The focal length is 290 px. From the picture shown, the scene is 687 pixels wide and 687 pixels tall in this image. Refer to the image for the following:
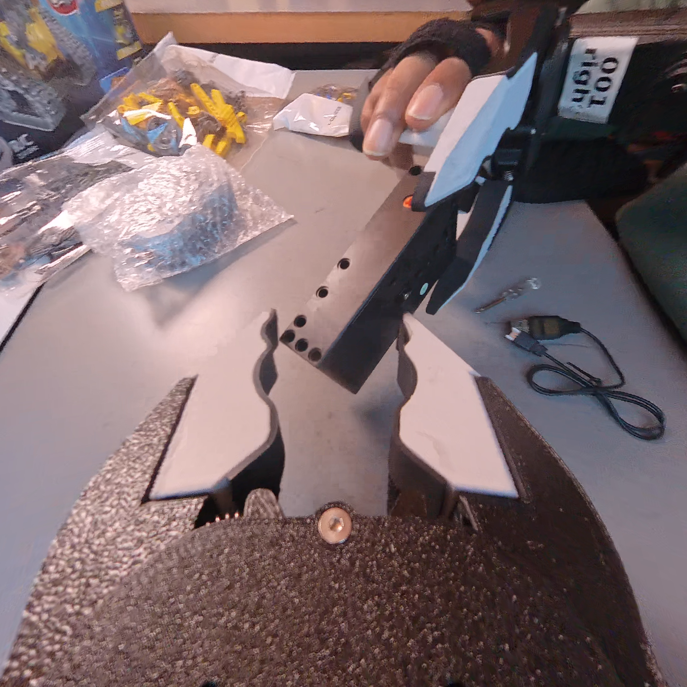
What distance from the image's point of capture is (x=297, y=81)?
447 mm

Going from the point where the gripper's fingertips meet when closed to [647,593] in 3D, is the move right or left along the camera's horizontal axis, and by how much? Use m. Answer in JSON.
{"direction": "right", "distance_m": 0.142}

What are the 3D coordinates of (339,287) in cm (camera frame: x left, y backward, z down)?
(0.2, -12.3, -2.4)

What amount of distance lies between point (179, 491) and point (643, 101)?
0.887 feet

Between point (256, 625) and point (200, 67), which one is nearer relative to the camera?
point (256, 625)

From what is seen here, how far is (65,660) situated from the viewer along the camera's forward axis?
0.129 feet

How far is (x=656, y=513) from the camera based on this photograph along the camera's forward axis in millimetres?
151

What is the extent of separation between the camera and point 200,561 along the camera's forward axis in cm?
4.7

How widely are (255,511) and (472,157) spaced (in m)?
0.144

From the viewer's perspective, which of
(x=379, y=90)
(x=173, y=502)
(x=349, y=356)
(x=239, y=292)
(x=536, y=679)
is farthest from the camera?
(x=239, y=292)

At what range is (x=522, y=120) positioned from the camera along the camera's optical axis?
164 millimetres

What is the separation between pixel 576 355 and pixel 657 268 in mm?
99

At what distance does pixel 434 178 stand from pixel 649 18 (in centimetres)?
15.4

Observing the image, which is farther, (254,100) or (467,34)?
(254,100)

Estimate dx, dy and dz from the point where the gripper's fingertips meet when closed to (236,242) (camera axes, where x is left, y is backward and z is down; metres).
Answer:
(0.093, -0.098, -0.074)

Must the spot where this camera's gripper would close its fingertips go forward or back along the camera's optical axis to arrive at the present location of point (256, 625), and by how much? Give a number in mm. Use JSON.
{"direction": "back", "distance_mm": 112}

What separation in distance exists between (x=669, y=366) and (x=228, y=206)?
0.350 meters

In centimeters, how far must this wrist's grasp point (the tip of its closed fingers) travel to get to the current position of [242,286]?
12.0

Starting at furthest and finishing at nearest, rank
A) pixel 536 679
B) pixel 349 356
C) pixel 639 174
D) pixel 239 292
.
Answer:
pixel 639 174 → pixel 239 292 → pixel 349 356 → pixel 536 679

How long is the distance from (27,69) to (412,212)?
0.468 meters

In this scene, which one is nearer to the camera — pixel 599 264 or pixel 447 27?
pixel 447 27

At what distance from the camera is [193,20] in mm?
419

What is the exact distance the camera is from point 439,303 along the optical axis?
16.9 centimetres

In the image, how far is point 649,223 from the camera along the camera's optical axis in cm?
22.6

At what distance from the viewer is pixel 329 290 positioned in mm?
124

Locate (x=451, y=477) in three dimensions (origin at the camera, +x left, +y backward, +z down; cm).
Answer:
(-2.4, -6.4, 3.0)

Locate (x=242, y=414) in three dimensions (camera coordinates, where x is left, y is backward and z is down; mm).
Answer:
(28, -79, 20)
